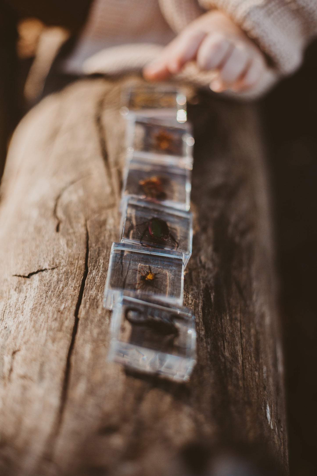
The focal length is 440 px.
[INFO] width across the clear acrylic specimen block @ (153, 338): 35 millimeters
[INFO] the stack of specimen blocks @ (154, 238) est. width: 43 millimeters
[INFO] closest to lens, the clear acrylic specimen block @ (153, 338) or the stack of specimen blocks @ (154, 238): the clear acrylic specimen block
[INFO] the insect specimen @ (152, 329) camera distance: 216 millimeters
